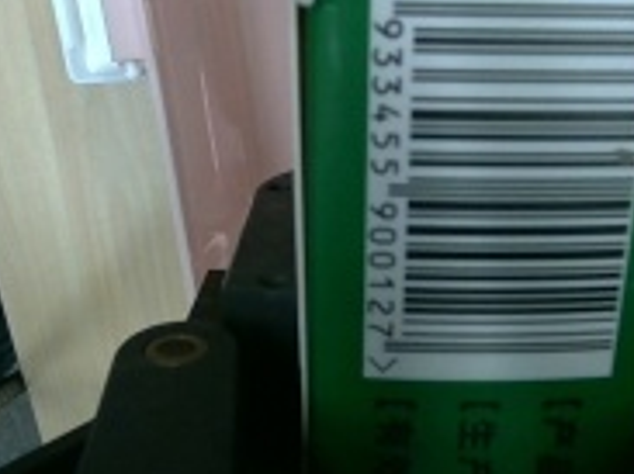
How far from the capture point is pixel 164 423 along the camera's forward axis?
0.065 meters

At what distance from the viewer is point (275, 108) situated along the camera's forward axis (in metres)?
0.321

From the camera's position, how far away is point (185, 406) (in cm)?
6.7

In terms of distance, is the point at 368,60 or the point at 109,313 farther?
the point at 109,313

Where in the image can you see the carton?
[500, 198]

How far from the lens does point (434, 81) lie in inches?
2.38

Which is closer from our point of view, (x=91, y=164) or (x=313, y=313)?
(x=313, y=313)

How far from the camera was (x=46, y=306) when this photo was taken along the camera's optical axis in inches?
14.03

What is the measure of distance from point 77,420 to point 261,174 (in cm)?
15.4

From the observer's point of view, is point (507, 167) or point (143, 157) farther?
point (143, 157)

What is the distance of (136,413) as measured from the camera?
66 millimetres

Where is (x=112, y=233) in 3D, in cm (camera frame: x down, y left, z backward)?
(-0.2, 9.1, -34.3)

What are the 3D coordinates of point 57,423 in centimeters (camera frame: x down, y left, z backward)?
(9.0, 12.5, -37.8)

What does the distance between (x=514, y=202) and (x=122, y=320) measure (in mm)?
315

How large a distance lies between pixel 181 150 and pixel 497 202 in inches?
6.08

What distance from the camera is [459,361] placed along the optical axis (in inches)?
2.77

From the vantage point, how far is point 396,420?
7.3cm
